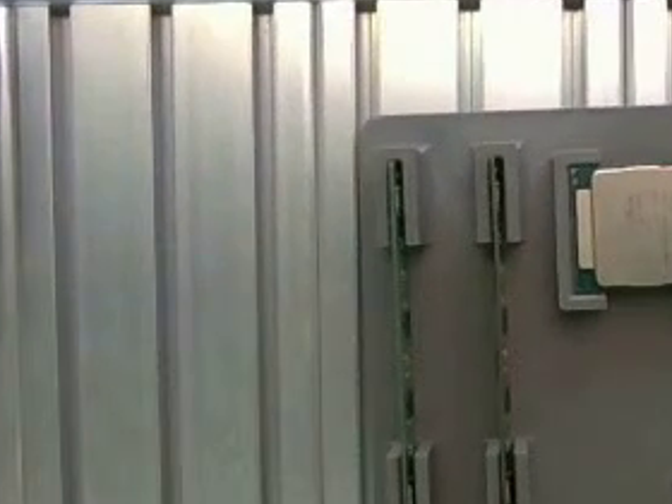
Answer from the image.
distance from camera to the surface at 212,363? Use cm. Approx. 38.1 centimeters
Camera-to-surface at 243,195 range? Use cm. Approx. 37.9 centimeters
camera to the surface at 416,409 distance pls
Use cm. Approx. 35.9 centimeters
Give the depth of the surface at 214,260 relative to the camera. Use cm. Approx. 38.2 centimeters
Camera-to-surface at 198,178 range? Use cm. Approx. 38.3 centimeters
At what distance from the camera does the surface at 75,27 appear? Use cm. Approx. 39.1 centimeters
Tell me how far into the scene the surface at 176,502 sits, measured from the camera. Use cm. Approx. 38.5 centimeters
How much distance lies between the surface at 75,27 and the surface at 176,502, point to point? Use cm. Approx. 19.0 centimeters
